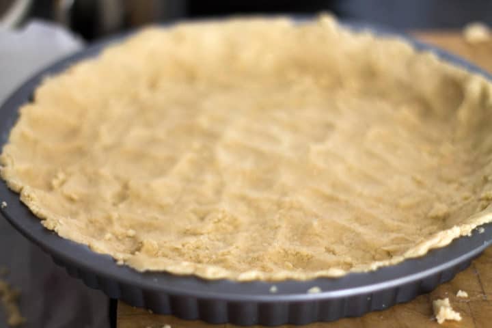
Judging from the image, the dough crumb @ (445, 311) is about 2 centimetres long.
